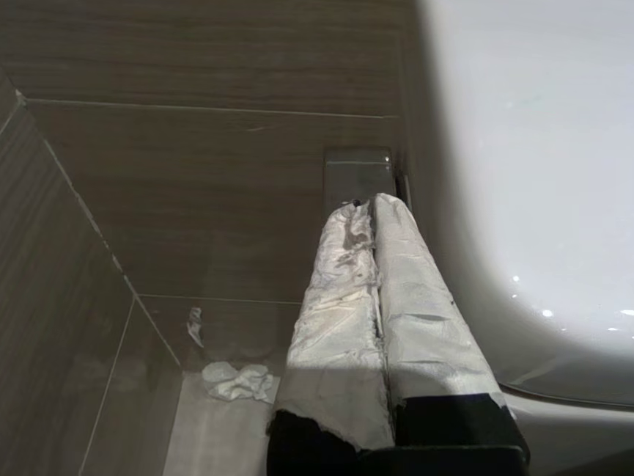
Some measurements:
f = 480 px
[request] distance camera the white tank at pixel (599, 152)
Use millimetres.
[reply] Its depth is about 128 mm.
[request] What's the camera depth reading for the spot at pixel (216, 158) in millimetres?
[reply] The spot at pixel (216, 158) sits about 437 mm away.
[request] What distance is the spot at pixel (518, 129) from the camera at in millimetres?
[reply] Approximately 134 mm.
[request] depth of the spot at pixel (250, 377)
Use millimetres.
[reply] Its depth is about 810 mm.
[request] Would you say the spot at pixel (49, 17) or the spot at pixel (133, 266) is farther from the camera?
[reply] The spot at pixel (133, 266) is more distant.
